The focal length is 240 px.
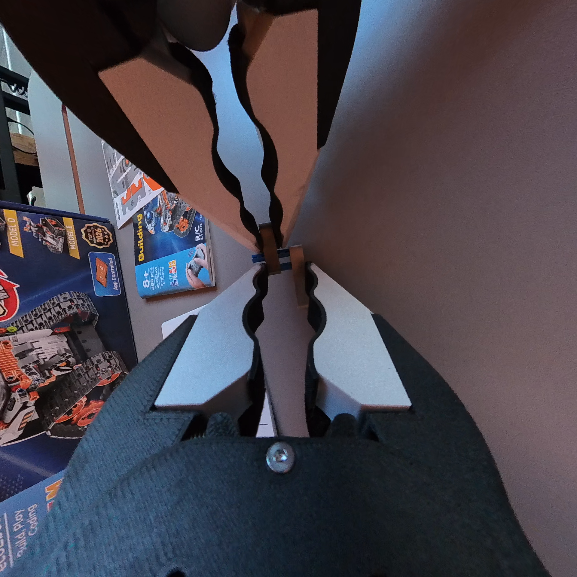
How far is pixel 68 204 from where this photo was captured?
394 millimetres

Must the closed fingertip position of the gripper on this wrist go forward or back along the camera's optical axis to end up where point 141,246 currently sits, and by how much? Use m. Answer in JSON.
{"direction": "forward", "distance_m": 0.110}

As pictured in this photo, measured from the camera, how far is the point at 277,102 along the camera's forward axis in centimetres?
8.3

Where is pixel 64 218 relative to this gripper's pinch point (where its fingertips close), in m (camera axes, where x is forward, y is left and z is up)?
(0.113, 0.245, 0.062)

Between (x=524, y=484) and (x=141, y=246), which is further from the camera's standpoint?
(x=141, y=246)

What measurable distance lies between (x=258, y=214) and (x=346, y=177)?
0.066 metres

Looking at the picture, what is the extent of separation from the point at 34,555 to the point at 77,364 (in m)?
0.268

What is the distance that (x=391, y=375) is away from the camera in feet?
0.233

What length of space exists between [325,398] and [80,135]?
48.8cm

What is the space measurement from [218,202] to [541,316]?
142 millimetres

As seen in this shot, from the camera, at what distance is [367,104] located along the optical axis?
0.129m

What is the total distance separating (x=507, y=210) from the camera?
0.101 meters

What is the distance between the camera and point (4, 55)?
3.095 meters

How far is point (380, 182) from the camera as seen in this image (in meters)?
0.128

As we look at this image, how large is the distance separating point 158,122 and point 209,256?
13.0 cm

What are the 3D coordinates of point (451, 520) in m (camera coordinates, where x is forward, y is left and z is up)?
(0.042, -0.028, -0.040)

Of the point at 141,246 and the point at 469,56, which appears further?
the point at 141,246

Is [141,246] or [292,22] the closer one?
[292,22]

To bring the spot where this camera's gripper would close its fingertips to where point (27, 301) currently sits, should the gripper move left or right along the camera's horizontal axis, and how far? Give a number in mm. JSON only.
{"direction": "left", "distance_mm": 243}

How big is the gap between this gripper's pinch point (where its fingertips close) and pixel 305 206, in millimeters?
39

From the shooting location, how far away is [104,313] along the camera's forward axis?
275 millimetres

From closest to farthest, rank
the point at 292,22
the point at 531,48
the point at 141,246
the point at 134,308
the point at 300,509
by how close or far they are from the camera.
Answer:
the point at 300,509 → the point at 292,22 → the point at 531,48 → the point at 141,246 → the point at 134,308

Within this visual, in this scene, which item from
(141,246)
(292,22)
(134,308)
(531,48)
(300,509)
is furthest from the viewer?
(134,308)

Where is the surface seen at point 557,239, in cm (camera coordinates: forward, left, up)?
(9.4, -10.4, 1.9)

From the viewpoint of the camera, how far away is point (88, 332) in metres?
0.259

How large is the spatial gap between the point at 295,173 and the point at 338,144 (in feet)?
0.175

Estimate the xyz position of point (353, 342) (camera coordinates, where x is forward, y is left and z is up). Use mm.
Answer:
(82, -22, -18)
